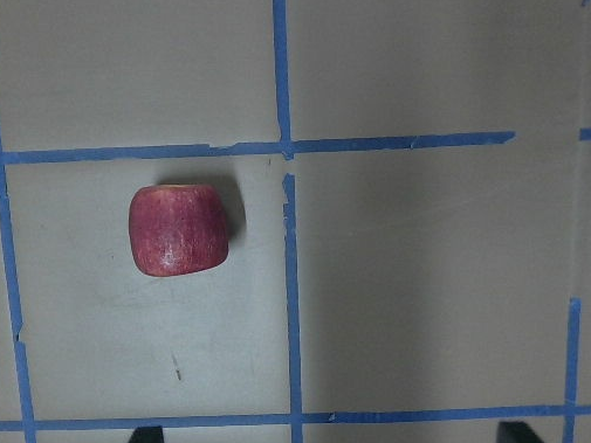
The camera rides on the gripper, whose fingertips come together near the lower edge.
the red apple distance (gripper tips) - 0.250 m
